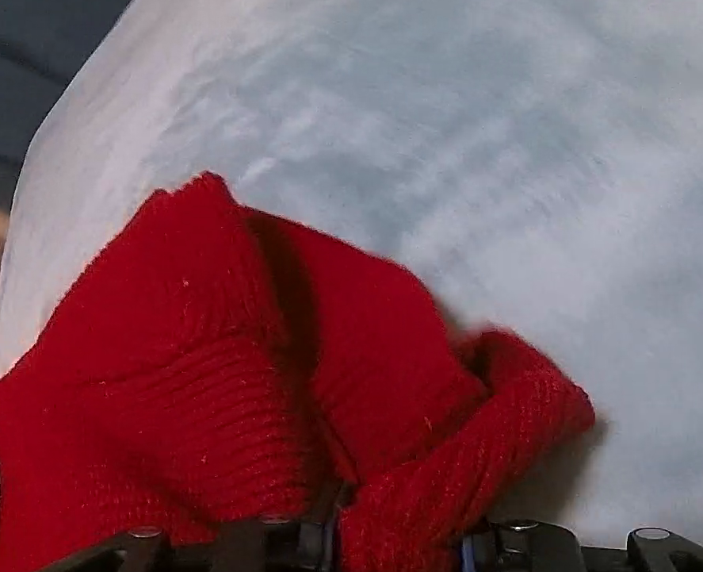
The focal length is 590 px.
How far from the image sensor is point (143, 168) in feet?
1.614

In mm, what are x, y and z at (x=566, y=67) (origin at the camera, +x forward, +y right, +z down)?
(202, 78, -84)

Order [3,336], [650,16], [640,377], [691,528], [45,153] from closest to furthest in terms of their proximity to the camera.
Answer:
1. [691,528]
2. [640,377]
3. [650,16]
4. [3,336]
5. [45,153]

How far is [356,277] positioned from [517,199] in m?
0.060

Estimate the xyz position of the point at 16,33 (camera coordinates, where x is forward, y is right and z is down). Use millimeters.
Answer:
(1039, -715, -554)

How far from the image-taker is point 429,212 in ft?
0.712

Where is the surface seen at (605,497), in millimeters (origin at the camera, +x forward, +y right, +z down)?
(129, 62, 51)

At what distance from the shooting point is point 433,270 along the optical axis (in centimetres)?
20.2

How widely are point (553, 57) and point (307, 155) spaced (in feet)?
0.439

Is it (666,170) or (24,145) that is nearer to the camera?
(666,170)

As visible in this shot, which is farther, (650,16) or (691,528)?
(650,16)

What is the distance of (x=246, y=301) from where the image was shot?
19.4 centimetres

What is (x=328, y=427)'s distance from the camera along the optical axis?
0.553 ft

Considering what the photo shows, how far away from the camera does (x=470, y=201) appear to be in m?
0.205

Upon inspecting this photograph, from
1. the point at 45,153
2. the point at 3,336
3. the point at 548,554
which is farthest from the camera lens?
the point at 45,153

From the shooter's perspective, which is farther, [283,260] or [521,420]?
[283,260]

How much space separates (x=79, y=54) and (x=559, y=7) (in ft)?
3.956

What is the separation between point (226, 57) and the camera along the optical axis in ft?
1.528

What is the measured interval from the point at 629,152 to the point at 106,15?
1.254 metres

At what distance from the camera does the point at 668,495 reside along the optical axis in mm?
118

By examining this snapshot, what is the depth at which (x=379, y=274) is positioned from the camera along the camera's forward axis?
0.636 feet

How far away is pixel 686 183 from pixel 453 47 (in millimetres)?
140
